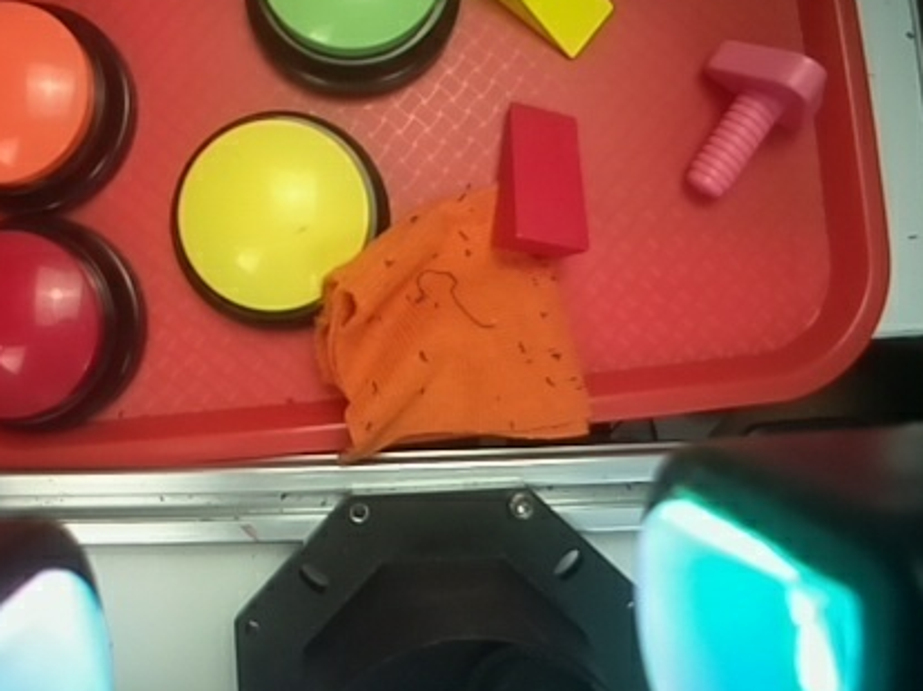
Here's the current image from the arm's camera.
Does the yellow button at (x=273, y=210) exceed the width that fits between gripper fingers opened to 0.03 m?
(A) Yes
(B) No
(A)
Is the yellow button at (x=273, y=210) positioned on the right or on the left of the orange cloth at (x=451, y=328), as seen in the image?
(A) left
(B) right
(A)
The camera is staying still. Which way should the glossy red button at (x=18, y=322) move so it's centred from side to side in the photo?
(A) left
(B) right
(B)
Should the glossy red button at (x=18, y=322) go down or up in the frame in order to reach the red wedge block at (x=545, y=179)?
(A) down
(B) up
(B)
